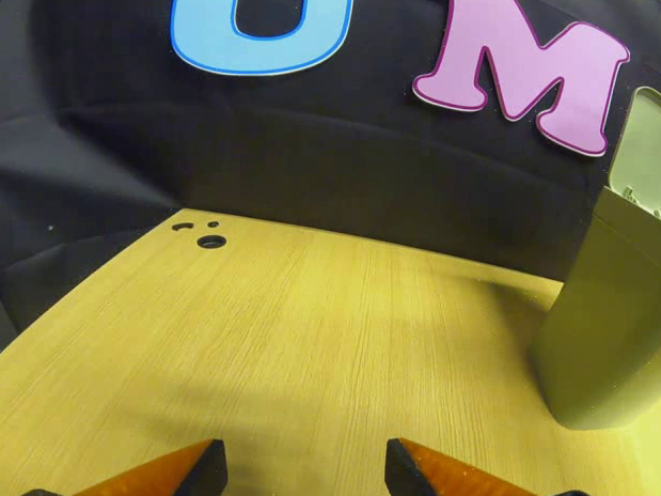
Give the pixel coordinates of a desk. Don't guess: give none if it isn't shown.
(300, 349)
